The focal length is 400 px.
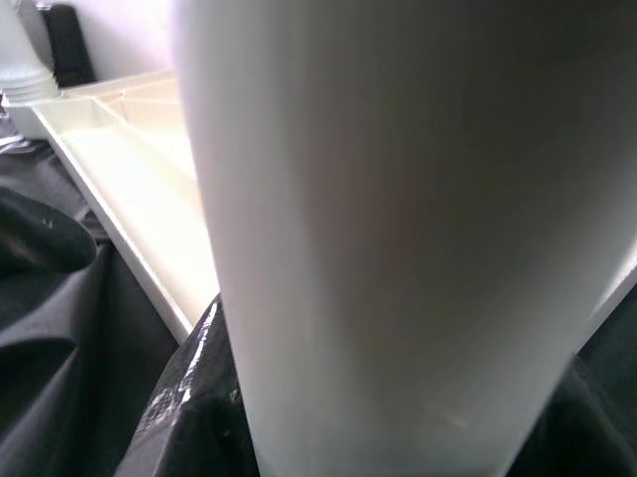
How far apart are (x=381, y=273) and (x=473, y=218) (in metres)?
0.013

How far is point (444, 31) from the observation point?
0.041 metres

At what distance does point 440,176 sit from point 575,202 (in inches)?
0.66

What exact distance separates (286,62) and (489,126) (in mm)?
24

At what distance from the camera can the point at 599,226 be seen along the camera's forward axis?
49 millimetres

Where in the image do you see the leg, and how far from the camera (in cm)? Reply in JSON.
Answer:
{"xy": [397, 238], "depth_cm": 5.0}

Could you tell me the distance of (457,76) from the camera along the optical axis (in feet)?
0.139

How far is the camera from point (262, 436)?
6.3 centimetres

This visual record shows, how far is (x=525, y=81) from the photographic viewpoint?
4.2 cm

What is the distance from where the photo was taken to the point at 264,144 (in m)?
0.052

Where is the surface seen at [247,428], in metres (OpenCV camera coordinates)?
(-0.011, 0.030, 0.062)

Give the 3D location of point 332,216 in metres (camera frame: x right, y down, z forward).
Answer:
(0.002, -0.002, 0.052)

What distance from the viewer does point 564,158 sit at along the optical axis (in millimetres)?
46

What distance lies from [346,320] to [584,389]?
0.132 ft

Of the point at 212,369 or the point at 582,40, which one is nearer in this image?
the point at 582,40

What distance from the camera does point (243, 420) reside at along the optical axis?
0.200 feet
